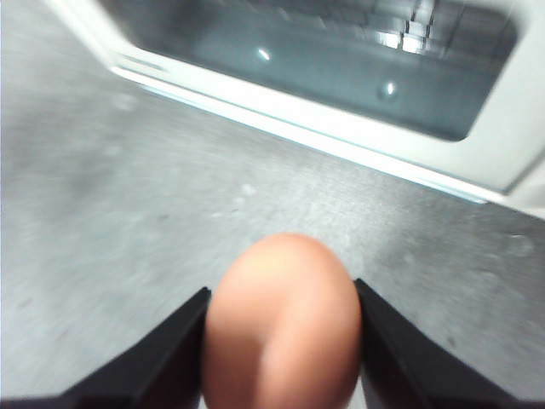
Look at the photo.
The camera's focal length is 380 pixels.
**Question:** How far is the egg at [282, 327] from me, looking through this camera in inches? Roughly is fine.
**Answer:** around 3 in

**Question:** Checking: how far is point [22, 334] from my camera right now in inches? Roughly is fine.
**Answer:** around 11 in

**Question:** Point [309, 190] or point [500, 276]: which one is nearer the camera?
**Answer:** point [500, 276]

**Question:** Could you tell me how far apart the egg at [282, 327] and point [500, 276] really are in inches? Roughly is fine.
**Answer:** around 8 in

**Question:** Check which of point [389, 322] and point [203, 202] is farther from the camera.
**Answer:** point [203, 202]

